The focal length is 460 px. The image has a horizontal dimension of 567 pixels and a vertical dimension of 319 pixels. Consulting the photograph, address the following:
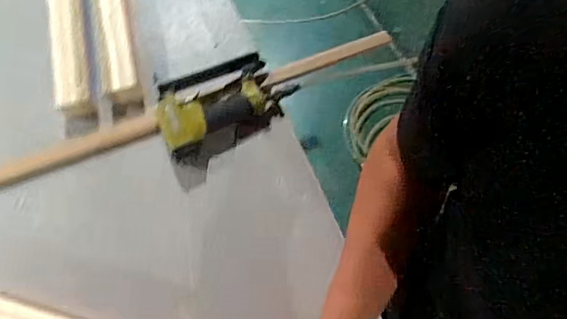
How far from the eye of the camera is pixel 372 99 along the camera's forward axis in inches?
30.11

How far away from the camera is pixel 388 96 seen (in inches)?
29.46

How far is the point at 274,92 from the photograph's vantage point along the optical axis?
781mm

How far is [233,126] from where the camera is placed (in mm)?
767

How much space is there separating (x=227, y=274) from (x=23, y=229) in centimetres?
31.4

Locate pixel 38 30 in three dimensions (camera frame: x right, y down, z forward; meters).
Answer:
(-0.559, -0.294, 1.057)

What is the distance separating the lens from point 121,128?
2.483 feet

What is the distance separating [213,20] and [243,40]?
0.069m

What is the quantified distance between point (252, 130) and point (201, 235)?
193 millimetres

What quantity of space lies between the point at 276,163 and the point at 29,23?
27.71 inches

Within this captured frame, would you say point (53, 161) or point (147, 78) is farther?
point (147, 78)

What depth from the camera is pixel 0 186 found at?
0.736m

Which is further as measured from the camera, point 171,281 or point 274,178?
point 274,178

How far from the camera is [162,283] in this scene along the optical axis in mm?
662

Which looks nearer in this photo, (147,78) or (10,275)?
(10,275)

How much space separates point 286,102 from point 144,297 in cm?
37.6

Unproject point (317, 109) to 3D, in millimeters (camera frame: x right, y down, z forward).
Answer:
(57, -84, 777)

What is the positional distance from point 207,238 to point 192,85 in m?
0.250

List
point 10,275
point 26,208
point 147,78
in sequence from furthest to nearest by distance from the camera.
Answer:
point 147,78, point 26,208, point 10,275

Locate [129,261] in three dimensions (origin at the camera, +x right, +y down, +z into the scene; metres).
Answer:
(-0.227, 0.149, 0.681)

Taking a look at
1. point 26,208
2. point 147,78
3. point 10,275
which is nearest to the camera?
point 10,275

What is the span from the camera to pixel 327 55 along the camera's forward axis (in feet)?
2.635

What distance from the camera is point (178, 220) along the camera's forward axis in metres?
0.709
